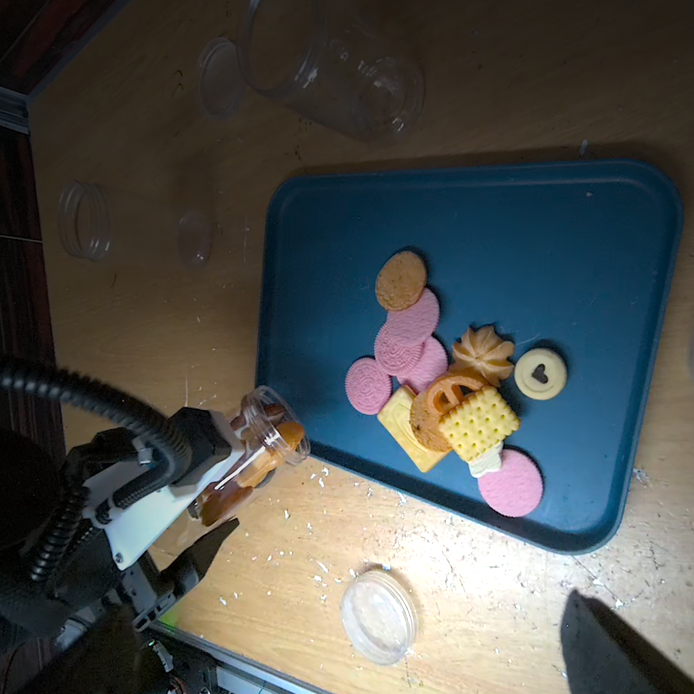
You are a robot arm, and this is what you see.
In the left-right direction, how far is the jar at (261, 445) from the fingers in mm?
left: 56 millimetres

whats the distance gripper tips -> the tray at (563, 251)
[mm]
253 millimetres

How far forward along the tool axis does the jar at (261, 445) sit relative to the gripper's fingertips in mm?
178 millimetres

